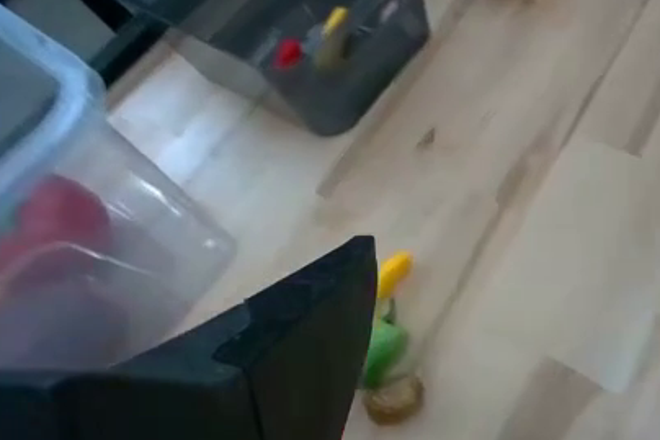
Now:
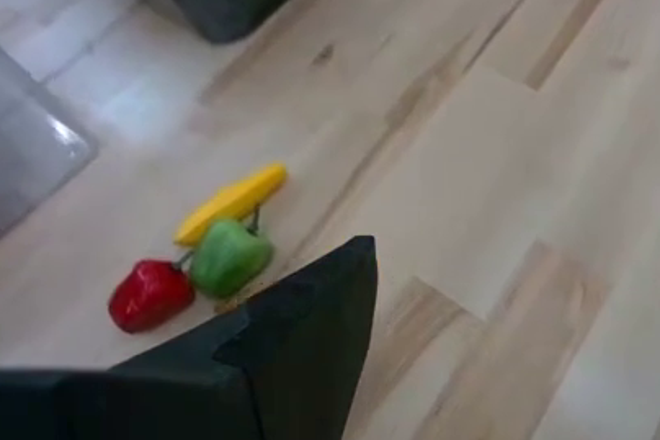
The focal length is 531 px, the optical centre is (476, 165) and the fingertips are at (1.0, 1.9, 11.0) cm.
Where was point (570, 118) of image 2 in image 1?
out of view
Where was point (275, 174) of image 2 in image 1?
[402, 261]
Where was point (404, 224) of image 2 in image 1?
[529, 303]
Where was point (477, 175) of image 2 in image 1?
[593, 248]
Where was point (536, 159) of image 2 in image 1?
[648, 227]
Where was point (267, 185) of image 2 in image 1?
[396, 273]
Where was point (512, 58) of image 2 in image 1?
[608, 125]
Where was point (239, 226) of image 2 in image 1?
[379, 318]
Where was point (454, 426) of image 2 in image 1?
out of view
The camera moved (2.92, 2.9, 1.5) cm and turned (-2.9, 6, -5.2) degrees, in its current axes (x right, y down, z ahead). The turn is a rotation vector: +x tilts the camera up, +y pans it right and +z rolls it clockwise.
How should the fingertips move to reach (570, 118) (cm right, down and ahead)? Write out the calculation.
Same point in image 1: out of view, so can't triangulate
Depth ≈ 30.3 cm
Right of the camera = (x - centre x) · depth / focal length = (570 - 476) · 30.3 / 531 = 5.4 cm
Down from the camera = (y - centre y) · depth / focal length = (118 - 165) · 30.3 / 531 = -2.7 cm
Offset = (right, down, depth) - fingertips = (5.4, -2.7, 30.3) - (1.0, 1.9, 11.0) = (4.4, -4.6, 19.3) cm
Would the fingertips close on that exact spot? no
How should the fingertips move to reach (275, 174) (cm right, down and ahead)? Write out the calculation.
Same point in image 1: (402, 261)
Lens distortion: small
Corrected for the turn = (402, 261) rotated by (2.9, -6, 5.2) degrees = (338, 225)
Disparity in x = 338 - 275 = 63 px
Pixels from centre = 338 - 476 = -138 px
Depth = (focal length · move right - pixels from centre · move ahead) / disparity = (531 · 2.92 - (-138) · 1.5) / 63 = (1550.52 - (-207)) / 63 = 1757.52 / 63 = 27.9 cm
Right of the camera = (x - centre x) · depth / focal length = (275 - 476) · 27.9 / 531 = -10.6 cm
Down from the camera = (y - centre y) · depth / focal length = (174 - 165) · 27.9 / 531 = 0.5 cm
Offset = (right, down, depth) - fingertips = (-10.6, 0.5, 27.9) - (1.0, 1.9, 11.0) = (-11.6, -1.4, 16.9) cm
Would the fingertips close on that exact spot? no
